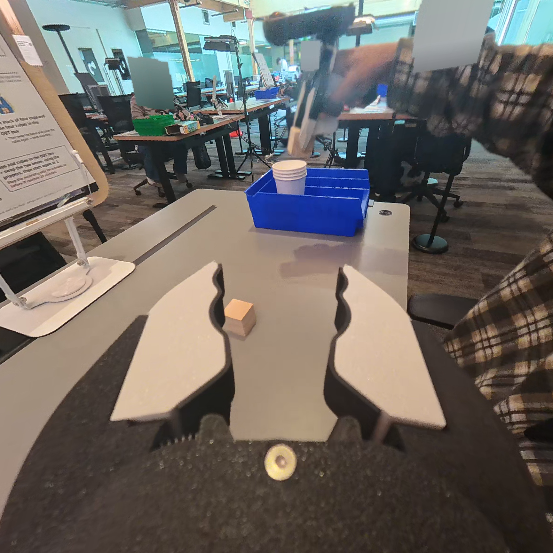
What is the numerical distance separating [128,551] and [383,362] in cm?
6.6

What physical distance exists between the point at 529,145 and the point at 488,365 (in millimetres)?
309

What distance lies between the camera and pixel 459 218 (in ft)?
7.123

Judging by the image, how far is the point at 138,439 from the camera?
0.182 ft

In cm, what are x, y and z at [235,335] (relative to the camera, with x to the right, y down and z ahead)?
(-6.5, 9.7, 41.6)

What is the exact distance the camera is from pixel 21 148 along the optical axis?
1.413 feet

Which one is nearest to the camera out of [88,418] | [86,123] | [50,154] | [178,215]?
[88,418]

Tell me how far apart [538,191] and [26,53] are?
7535 millimetres

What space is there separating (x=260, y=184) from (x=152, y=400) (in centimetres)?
71.5

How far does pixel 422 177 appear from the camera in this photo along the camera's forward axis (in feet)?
8.493

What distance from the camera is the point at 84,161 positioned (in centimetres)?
52.2

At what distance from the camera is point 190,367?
0.071 m

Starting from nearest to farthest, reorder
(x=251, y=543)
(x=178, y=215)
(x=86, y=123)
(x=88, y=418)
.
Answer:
1. (x=251, y=543)
2. (x=88, y=418)
3. (x=178, y=215)
4. (x=86, y=123)

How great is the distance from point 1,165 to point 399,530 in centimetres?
60.7

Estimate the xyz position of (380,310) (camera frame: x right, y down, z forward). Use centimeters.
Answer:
(3.9, 1.3, 9.3)

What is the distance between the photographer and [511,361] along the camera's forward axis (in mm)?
309

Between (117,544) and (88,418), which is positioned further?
(88,418)

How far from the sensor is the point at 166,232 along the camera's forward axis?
73.1 cm

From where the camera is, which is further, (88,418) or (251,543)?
(88,418)

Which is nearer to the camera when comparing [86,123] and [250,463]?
[250,463]

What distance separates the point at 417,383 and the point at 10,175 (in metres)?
0.599

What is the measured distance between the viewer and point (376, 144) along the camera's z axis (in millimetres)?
2300

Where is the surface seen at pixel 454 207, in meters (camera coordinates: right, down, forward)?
(1.645, -0.631, 2.355)
